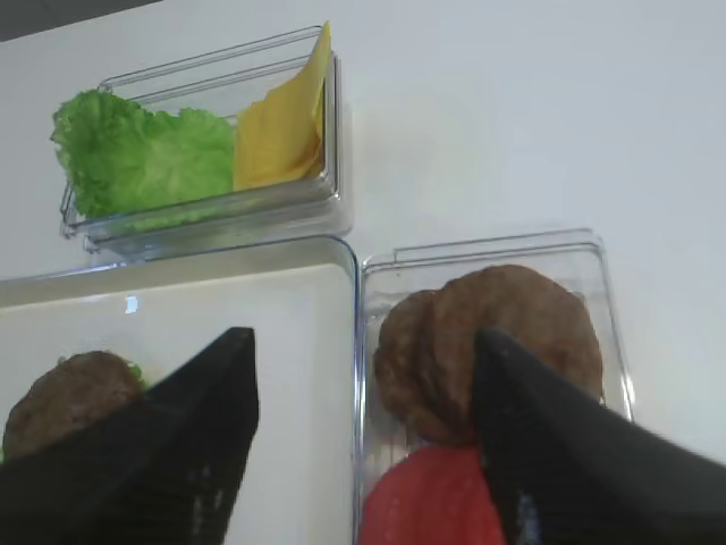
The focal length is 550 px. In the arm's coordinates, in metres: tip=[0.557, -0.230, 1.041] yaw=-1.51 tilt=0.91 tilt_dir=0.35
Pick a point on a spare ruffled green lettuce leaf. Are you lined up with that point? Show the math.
Spare ruffled green lettuce leaf: at (141, 153)
Where the gripper would land if it went straight down: (499, 472)
Gap right in the image: about -0.240 m
Gap up in the image: about 0.235 m
Image right, in the arm's axes = (cos(yaw), sin(yaw)) = (cos(-1.51), sin(-1.51)) = (0.061, -0.998)
Image up, in the arm's axes = (-sin(yaw), cos(yaw)) = (0.998, 0.061)
Move = gap right * image right + gap up * image up = -0.240 * (0.061, -0.998) + 0.235 * (0.998, 0.061) = (0.220, 0.254) m
Target = tip + move = (0.557, -0.230) + (0.220, 0.254) = (0.777, 0.024) m
Length of the move = sqrt(0.220^2 + 0.254^2) = 0.336 m
Lined up (within 0.02 m)? 0.336 >= 0.02, so no
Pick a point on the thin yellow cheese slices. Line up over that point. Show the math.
Thin yellow cheese slices: at (284, 118)
Where the gripper would land if it went straight down: (499, 472)
Gap right in the image: about -0.121 m
Gap up in the image: about 0.240 m
Image right, in the arm's axes = (cos(yaw), sin(yaw)) = (cos(-1.51), sin(-1.51)) = (0.061, -0.998)
Image up, in the arm's axes = (-sin(yaw), cos(yaw)) = (0.998, 0.061)
Move = gap right * image right + gap up * image up = -0.121 * (0.061, -0.998) + 0.240 * (0.998, 0.061) = (0.232, 0.135) m
Target = tip + move = (0.557, -0.230) + (0.232, 0.135) = (0.789, -0.095) m
Length of the move = sqrt(0.232^2 + 0.135^2) = 0.268 m
Lined up before moving (within 0.02 m)? 0.268 >= 0.02, so no
